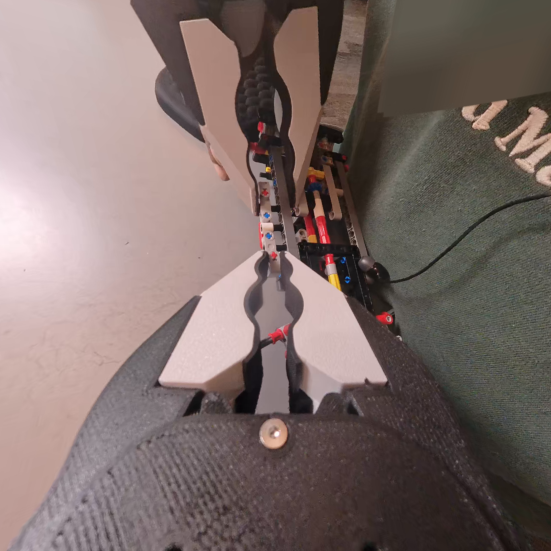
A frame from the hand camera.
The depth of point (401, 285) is 16.2 cm.
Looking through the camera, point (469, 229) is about 11.8 cm away.
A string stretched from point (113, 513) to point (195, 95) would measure 15.9 cm.
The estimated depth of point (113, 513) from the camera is 4.0 cm.
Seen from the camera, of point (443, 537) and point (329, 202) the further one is point (329, 202).
